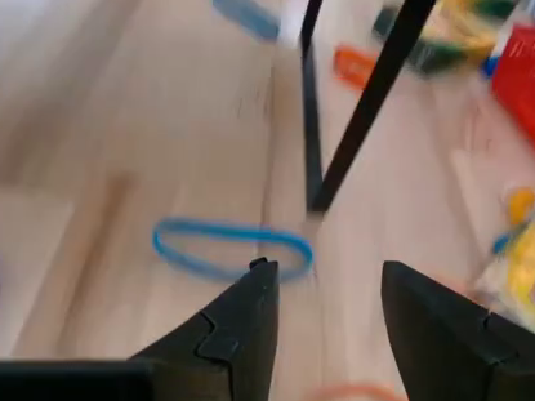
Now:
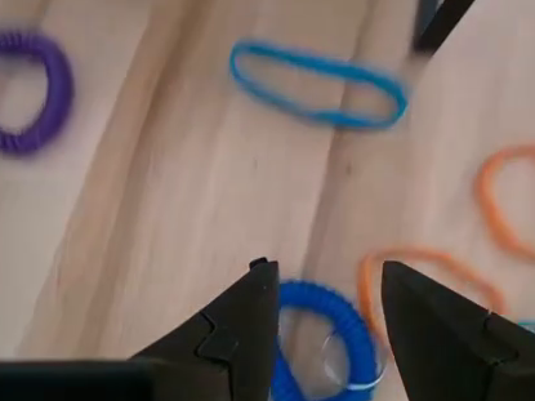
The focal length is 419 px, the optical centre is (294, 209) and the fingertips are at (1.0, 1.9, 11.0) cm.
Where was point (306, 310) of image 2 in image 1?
out of view
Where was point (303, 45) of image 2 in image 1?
[217, 218]
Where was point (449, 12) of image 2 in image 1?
[332, 178]
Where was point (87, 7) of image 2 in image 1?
[12, 205]
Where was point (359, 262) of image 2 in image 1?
out of view
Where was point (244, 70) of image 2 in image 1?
[166, 244]
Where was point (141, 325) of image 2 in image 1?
out of view
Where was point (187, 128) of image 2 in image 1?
[115, 302]
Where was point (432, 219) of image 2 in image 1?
[353, 356]
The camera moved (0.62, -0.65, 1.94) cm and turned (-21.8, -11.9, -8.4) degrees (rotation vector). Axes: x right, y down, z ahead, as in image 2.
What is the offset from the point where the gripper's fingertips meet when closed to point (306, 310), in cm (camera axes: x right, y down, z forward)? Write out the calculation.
Same point in image 1: out of view, so can't triangulate
Estimated depth ≈ 16.5 cm
Right of the camera = (x - centre x) · depth / focal length = (306 - 294) · 16.5 / 419 = 0.5 cm
Down from the camera = (y - centre y) · depth / focal length = (310 - 209) · 16.5 / 419 = 4.0 cm
From the fingertips = (right, down, depth) - fingertips = (0.5, 4.0, 16.5) - (1.0, 1.9, 11.0) = (-0.5, 2.1, 5.5) cm
Between the fingers? no
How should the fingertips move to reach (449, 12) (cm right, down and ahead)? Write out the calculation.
Same point in image 1: (332, 178)
Lens distortion: small
Corrected for the turn = (332, 178) rotated by (21.8, 11.9, 8.4) degrees = (451, 13)
Disparity in x = 451 - 449 = 2 px, too small to triangulate
Estimated depth ≈ 17.2 cm
Right of the camera = (x - centre x) · depth / focal length = (449 - 294) · 17.2 / 419 = 6.4 cm
Down from the camera = (y - centre y) · depth / focal length = (12 - 209) · 17.2 / 419 = -8.1 cm
From the fingertips = (right, down, depth) - fingertips = (6.4, -8.1, 17.2) - (1.0, 1.9, 11.0) = (5.4, -10.0, 6.2) cm
Between the fingers? no
